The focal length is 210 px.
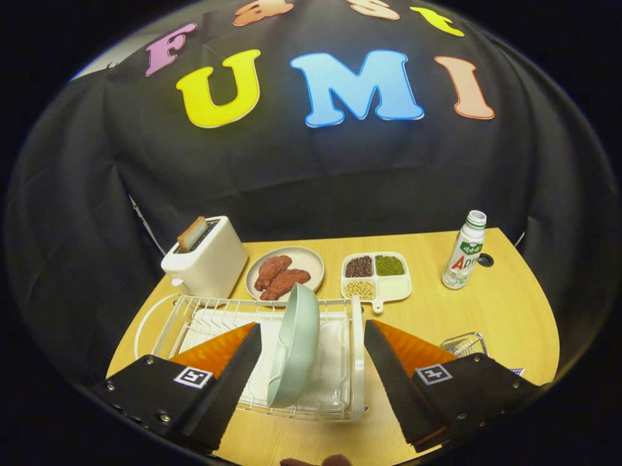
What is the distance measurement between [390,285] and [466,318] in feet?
0.625

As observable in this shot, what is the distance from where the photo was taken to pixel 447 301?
35.5 cm

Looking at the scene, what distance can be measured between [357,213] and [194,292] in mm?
537

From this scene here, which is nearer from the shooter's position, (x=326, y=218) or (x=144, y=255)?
(x=326, y=218)

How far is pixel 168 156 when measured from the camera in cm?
59.3

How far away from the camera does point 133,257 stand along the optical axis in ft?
2.274

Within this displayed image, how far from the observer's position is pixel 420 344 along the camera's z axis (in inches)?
3.68

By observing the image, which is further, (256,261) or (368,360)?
(256,261)

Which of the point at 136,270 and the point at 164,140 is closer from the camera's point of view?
the point at 164,140

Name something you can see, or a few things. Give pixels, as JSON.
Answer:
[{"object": "white wire dish rack", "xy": [262, 365]}, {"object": "plate", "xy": [295, 346]}, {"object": "light wooden worktop", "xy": [497, 310]}]

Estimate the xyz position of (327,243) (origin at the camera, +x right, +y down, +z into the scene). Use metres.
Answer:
(0.048, 0.036, 0.618)

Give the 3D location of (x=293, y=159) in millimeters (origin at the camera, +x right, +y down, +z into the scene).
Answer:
(-51, -249, 591)

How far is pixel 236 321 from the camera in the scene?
385mm

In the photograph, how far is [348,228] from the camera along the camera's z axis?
0.708 m

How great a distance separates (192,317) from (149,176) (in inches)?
25.61

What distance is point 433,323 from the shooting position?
32.1 centimetres

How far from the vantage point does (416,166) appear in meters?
0.552

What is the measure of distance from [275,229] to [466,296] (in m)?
0.628
